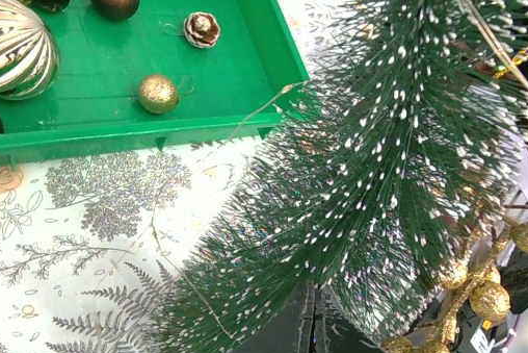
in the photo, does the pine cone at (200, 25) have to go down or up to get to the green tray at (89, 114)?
down
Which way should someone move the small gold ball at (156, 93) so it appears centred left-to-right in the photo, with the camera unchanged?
right
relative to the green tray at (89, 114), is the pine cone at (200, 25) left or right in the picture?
right
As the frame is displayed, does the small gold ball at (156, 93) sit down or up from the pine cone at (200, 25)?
down
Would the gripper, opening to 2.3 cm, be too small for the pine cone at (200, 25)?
yes
